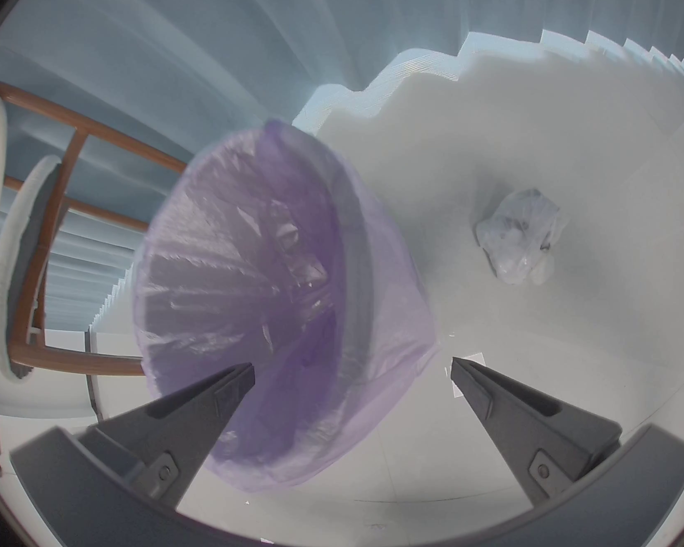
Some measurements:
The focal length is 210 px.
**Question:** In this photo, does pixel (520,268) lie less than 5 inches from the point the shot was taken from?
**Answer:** no

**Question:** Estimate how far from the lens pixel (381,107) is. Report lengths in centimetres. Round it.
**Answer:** 37 centimetres

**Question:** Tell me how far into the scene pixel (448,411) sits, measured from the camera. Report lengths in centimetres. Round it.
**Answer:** 26 centimetres

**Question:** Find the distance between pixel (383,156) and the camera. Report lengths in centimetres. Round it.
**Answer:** 36 centimetres

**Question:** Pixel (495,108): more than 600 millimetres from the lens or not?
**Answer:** no

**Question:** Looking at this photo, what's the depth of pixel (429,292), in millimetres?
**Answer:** 298 millimetres

